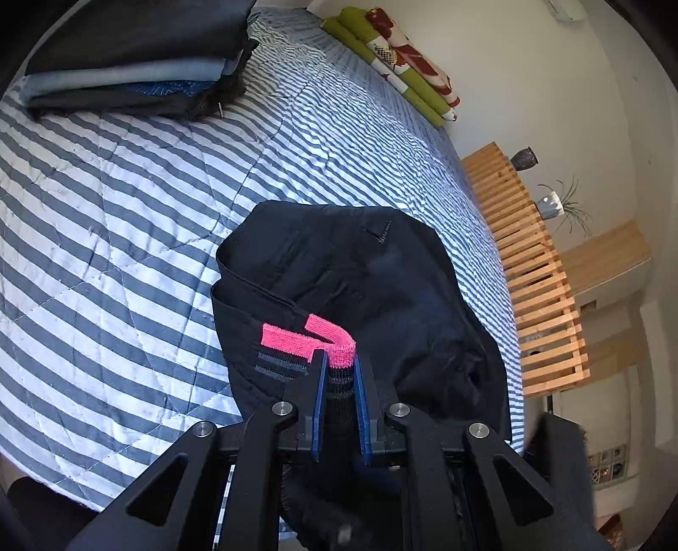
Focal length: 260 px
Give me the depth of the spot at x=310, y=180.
About 329mm.
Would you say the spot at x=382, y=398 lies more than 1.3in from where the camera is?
Yes.
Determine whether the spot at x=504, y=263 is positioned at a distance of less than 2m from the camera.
Yes.
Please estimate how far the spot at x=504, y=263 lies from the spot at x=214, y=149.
roughly 1230mm
